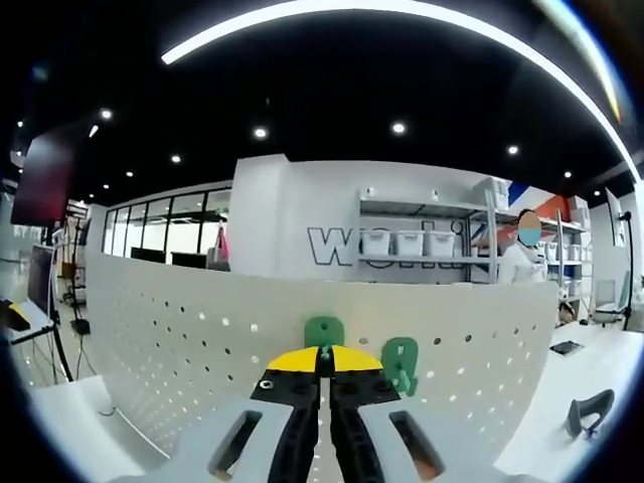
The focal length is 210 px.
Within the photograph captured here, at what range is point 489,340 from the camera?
0.112 meters

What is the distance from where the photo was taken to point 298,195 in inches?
107.47

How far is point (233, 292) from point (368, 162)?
2.880m

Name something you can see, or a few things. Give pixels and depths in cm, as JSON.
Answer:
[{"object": "green hook", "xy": [324, 330], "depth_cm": 12.9}, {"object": "white pegboard", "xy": [181, 332], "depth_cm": 15.2}]

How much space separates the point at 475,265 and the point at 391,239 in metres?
1.264

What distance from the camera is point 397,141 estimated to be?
2.518 meters

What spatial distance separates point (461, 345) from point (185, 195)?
4.748 m

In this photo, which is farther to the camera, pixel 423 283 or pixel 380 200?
pixel 423 283

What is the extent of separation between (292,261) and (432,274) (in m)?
1.740

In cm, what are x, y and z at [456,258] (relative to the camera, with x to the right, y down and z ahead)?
(125.6, 8.6, 176.8)

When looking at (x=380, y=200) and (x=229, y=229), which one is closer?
(x=380, y=200)

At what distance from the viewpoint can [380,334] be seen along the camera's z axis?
5.00 inches

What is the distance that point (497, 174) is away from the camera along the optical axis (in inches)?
96.12

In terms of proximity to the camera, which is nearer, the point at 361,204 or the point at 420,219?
the point at 361,204

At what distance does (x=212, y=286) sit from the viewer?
150mm

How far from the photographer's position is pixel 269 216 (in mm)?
2478

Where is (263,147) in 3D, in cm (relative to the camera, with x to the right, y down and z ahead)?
(-93.9, -153.9, 286.3)

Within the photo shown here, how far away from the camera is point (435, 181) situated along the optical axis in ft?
8.291
